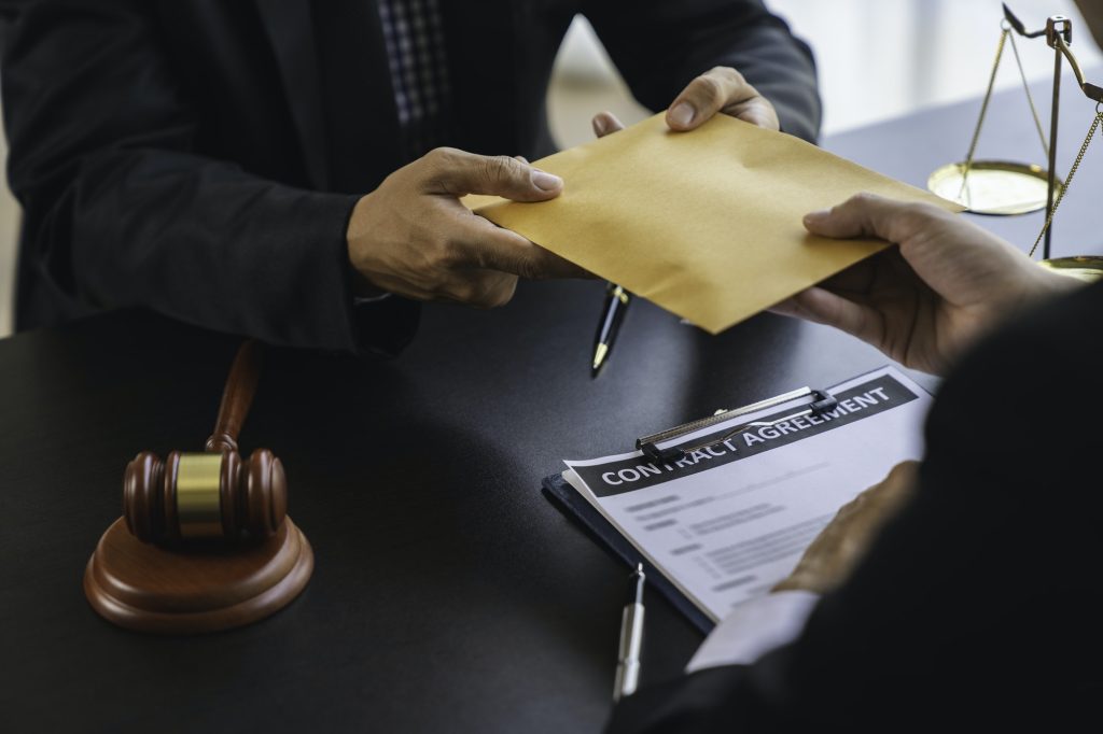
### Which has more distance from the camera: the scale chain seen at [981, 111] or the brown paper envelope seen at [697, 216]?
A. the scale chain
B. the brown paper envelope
A

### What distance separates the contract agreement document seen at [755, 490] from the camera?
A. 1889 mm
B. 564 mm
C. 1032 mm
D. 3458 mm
C

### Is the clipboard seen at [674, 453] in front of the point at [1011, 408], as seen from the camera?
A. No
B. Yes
A

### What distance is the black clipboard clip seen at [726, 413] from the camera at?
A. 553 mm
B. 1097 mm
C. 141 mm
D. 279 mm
B

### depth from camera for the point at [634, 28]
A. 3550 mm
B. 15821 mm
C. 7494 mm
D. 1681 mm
D

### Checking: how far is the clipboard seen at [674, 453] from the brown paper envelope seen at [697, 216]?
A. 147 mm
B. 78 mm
A

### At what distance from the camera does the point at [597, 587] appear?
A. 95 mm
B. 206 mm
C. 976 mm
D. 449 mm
C

